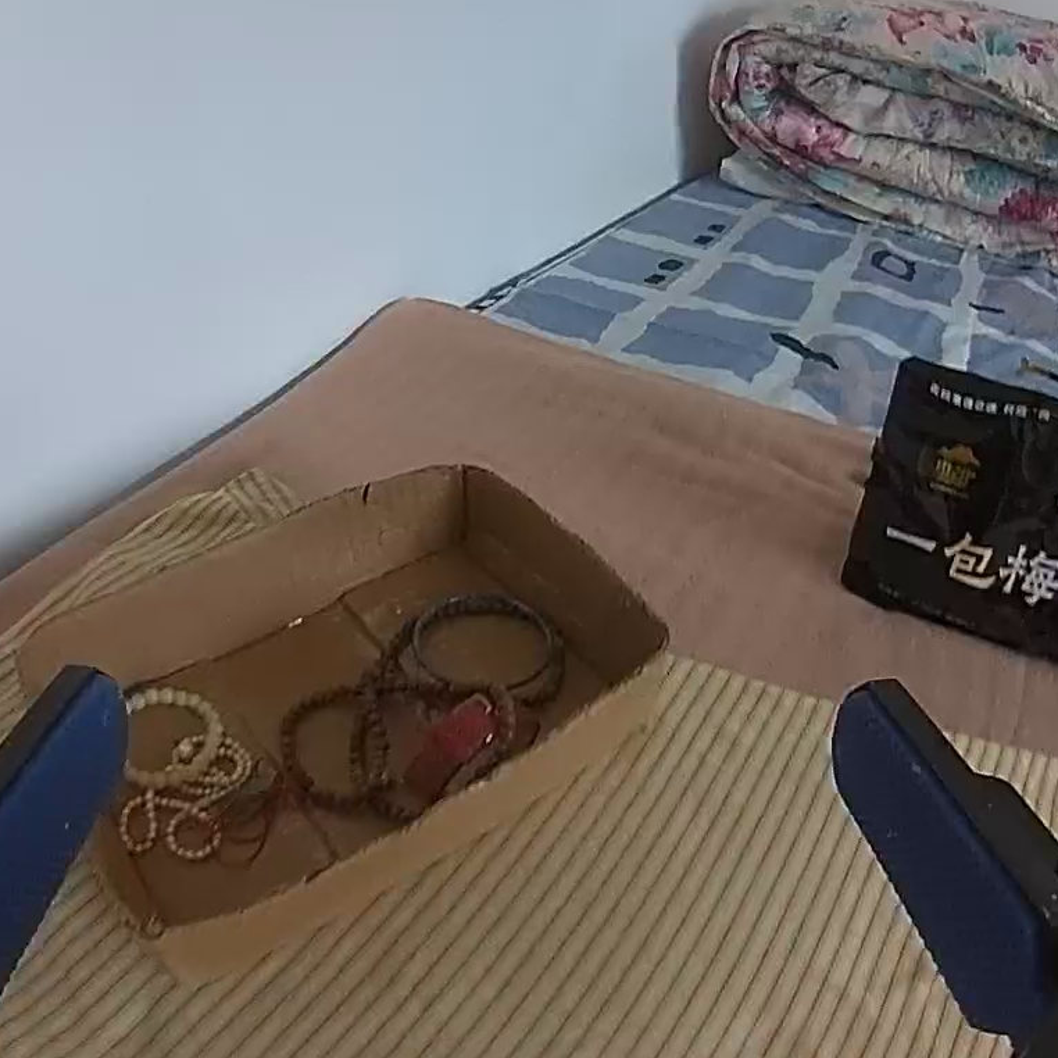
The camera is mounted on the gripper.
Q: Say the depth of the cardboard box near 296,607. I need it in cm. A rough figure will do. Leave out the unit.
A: 44
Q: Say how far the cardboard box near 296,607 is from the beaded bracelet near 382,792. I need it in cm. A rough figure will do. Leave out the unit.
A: 12
